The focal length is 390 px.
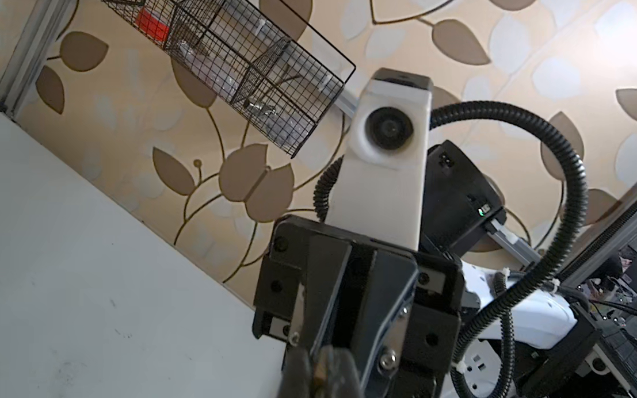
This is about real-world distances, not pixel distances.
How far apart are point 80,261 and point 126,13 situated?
0.356 meters

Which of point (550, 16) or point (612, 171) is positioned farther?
point (612, 171)

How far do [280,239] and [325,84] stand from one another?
0.488 m

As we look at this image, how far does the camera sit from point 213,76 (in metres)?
0.563

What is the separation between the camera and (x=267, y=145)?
732mm

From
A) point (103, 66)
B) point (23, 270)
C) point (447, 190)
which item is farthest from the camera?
point (103, 66)

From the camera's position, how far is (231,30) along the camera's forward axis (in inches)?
24.92

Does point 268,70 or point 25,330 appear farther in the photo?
point 268,70

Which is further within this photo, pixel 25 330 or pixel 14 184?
pixel 14 184

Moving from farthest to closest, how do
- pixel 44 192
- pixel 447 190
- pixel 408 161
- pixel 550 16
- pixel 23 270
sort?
pixel 44 192 > pixel 550 16 > pixel 23 270 > pixel 447 190 > pixel 408 161

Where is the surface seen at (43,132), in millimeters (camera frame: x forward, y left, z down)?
(771, 555, -128)

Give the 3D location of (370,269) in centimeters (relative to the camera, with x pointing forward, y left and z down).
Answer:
(17.4, -2.3, 2.8)

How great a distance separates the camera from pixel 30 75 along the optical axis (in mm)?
714

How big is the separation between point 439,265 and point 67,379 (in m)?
0.487

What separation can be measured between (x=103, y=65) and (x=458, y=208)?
2.377 feet

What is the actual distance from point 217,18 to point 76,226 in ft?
1.294

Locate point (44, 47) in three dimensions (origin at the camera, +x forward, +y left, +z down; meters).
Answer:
(0.695, 0.511, -0.266)

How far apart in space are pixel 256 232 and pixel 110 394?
358mm

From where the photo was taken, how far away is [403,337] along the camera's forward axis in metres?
0.189

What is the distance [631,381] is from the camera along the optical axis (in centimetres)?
63.3

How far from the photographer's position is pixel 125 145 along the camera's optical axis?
763 millimetres

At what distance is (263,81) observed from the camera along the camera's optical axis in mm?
610

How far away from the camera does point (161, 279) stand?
2.215ft
